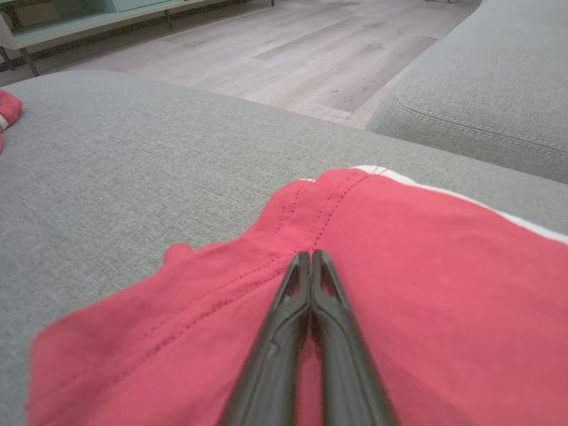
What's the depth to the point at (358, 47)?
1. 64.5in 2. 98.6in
1
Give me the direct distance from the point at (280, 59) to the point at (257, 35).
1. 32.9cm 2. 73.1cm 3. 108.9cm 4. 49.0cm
4
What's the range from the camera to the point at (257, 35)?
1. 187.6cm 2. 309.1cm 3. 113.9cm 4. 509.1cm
1
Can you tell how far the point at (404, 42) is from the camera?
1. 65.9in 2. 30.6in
1
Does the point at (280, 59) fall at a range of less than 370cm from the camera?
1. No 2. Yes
2
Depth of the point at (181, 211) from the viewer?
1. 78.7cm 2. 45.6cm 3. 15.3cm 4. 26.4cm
3
